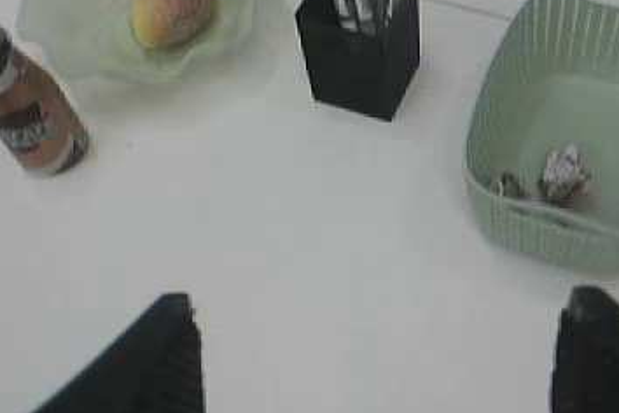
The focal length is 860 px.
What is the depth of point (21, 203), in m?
0.693
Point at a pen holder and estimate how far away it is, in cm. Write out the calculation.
Pixel: (361, 72)
Endpoints: (303, 48), (419, 45)
Span in pixels = sqrt((419 - 303)^2 + (48 - 45)^2) = 116 px
Physical span ≈ 9.9 cm
Distance from the camera = focal length * physical span / span in pixels = 860 * 9.9 / 116 = 73.4 cm
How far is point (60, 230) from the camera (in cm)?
67.5
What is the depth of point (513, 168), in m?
0.673
